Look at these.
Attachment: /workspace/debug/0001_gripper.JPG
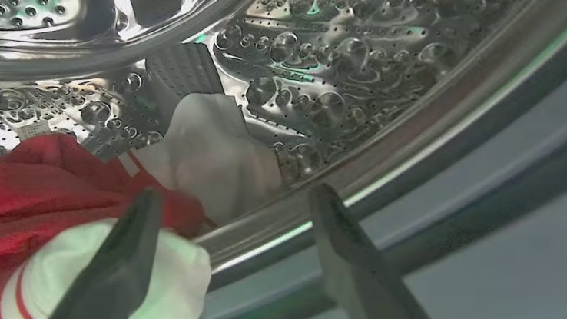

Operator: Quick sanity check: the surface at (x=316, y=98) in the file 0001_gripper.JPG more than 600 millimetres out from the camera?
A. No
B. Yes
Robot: A
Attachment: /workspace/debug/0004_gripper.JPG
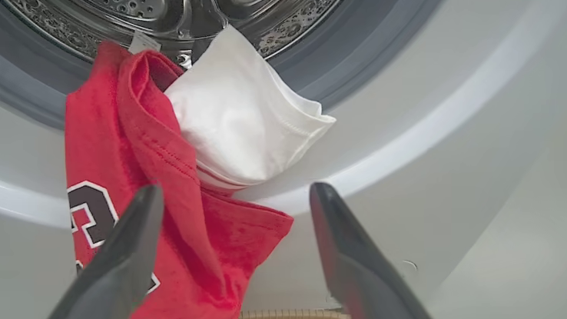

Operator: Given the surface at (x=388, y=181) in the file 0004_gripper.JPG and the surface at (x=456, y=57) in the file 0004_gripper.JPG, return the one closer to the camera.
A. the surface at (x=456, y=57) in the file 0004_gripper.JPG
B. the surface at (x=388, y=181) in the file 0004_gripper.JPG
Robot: A
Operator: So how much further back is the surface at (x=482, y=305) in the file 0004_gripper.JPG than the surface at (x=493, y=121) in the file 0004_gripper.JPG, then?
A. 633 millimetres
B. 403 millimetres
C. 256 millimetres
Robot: C
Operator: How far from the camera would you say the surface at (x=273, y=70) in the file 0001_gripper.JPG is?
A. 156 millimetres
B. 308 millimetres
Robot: B
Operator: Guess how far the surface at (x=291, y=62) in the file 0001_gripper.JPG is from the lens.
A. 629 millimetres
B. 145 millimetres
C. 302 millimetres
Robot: C
